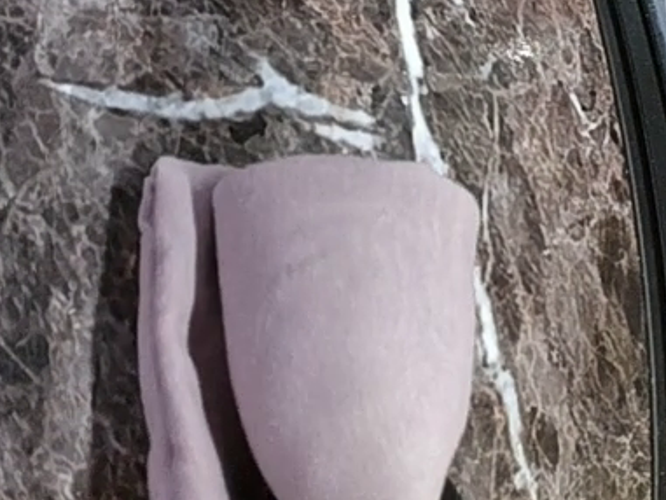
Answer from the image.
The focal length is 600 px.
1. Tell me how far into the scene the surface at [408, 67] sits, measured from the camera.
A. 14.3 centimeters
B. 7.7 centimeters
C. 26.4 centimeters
A
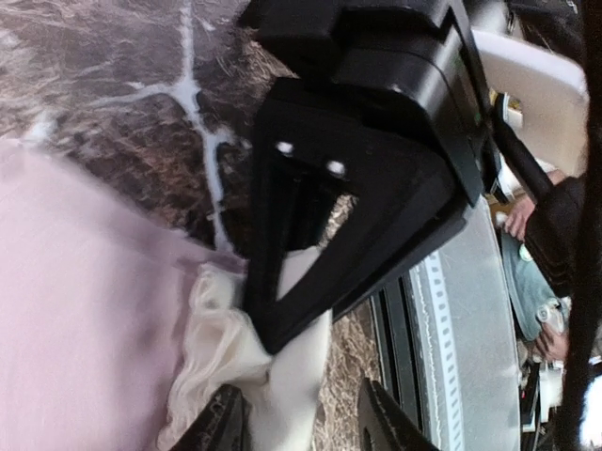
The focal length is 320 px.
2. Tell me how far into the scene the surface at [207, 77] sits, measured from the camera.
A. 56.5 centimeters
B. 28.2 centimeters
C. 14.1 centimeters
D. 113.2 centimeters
C
